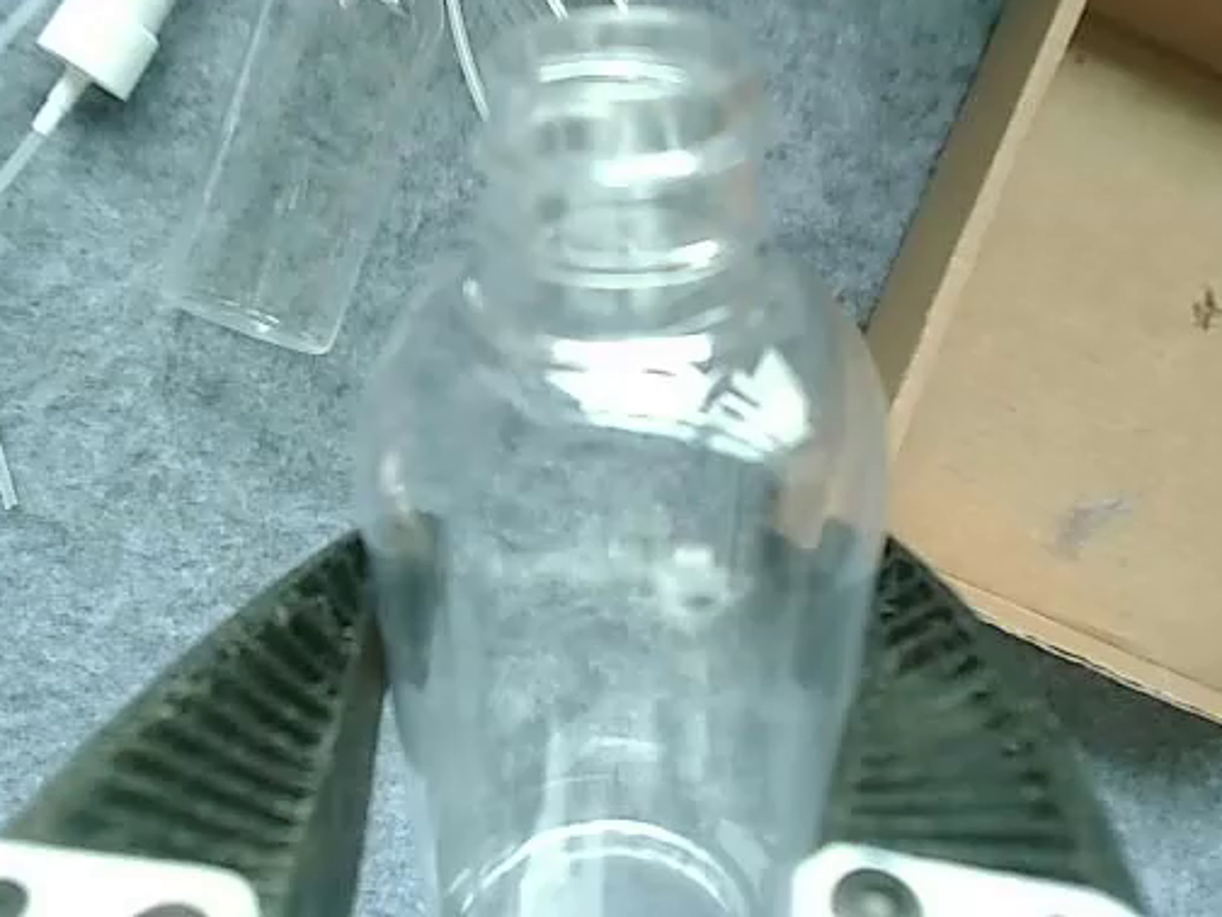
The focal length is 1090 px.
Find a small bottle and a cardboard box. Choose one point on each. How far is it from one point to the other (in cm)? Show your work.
Small bottle: at (272, 248), depth ≈ 28.0 cm
Cardboard box: at (1080, 328), depth ≈ 28.5 cm
Difference in the image plane ≈ 21.0 cm
Depth difference = 28.5 - 28.0 = 0.5 cm
Total distance = √(difference in the image plane² + depth difference²) = √(21.0² + 0.5²) = 21.0 cm
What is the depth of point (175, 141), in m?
0.278
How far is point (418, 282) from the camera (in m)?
0.281
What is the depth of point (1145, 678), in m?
0.261
